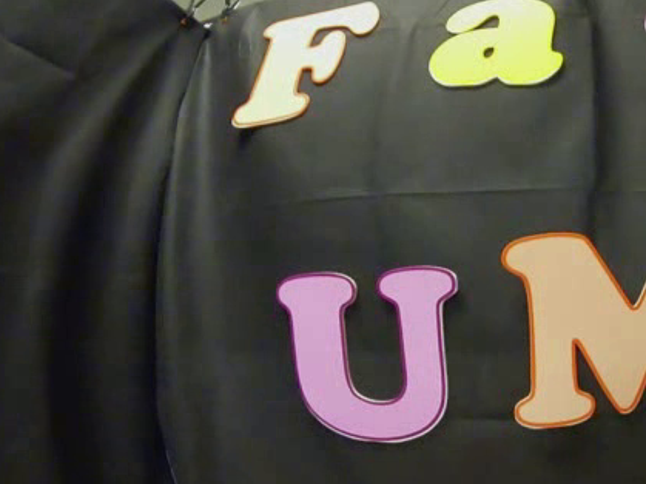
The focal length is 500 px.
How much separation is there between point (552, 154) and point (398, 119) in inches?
10.14

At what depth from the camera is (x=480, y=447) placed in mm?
615

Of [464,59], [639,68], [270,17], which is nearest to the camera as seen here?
[639,68]

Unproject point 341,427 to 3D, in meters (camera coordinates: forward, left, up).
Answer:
(0.722, -0.011, -0.317)

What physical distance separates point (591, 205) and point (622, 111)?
0.19m

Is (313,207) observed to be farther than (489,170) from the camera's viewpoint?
Yes

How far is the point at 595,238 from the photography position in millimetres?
608

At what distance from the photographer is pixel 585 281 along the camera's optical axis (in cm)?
58.8

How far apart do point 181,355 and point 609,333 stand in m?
0.71

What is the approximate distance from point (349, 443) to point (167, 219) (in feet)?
1.82

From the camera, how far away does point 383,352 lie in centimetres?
71.4

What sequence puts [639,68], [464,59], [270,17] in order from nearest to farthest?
[639,68]
[464,59]
[270,17]

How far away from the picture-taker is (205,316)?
2.834ft

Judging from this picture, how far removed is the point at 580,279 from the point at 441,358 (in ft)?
0.77

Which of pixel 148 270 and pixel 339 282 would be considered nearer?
pixel 339 282

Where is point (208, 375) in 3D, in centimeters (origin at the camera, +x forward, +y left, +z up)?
(83.9, 21.8, -24.4)

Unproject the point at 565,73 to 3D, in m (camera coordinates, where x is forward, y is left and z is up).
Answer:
(0.686, -0.351, 0.322)

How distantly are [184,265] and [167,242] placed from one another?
0.207 ft

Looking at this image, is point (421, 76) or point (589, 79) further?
point (421, 76)

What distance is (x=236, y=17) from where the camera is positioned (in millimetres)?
1021

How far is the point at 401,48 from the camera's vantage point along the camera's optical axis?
32.44 inches

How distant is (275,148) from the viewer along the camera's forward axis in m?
0.87

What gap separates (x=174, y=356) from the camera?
33.53 inches
